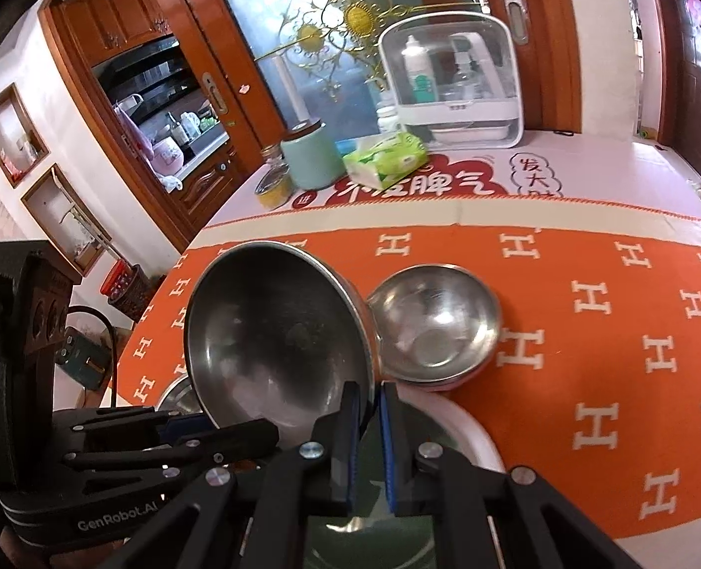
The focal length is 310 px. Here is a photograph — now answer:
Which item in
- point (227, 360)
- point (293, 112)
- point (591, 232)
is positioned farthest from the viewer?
point (293, 112)

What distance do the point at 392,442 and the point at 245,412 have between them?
0.353ft

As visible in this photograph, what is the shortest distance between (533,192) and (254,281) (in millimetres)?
452

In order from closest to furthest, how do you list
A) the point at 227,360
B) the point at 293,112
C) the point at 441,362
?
the point at 227,360 → the point at 441,362 → the point at 293,112

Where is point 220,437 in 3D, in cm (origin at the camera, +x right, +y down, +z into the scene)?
(-6.3, 7.1, 12.1)

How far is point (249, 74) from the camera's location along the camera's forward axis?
0.66 meters

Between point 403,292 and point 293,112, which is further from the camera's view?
point 293,112

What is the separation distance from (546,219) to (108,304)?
1859 mm

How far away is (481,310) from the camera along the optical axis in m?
0.24

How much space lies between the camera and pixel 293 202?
0.62 meters

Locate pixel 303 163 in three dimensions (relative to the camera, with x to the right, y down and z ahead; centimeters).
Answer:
(-9.6, -24.4, 57.5)

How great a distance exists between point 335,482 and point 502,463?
0.21 meters

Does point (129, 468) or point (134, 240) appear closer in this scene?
point (129, 468)

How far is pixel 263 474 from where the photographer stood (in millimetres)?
69

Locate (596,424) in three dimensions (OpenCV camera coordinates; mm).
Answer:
(220, 120, 183)

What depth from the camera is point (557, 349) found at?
0.808 feet

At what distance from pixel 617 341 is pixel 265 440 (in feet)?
1.09

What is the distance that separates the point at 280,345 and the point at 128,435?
0.11 meters

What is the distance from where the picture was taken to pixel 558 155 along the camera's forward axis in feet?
1.53

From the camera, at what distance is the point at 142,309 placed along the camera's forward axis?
1280 millimetres

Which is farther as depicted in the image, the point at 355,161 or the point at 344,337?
the point at 355,161

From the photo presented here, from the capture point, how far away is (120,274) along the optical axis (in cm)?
118.5

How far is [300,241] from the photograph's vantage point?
0.51 m
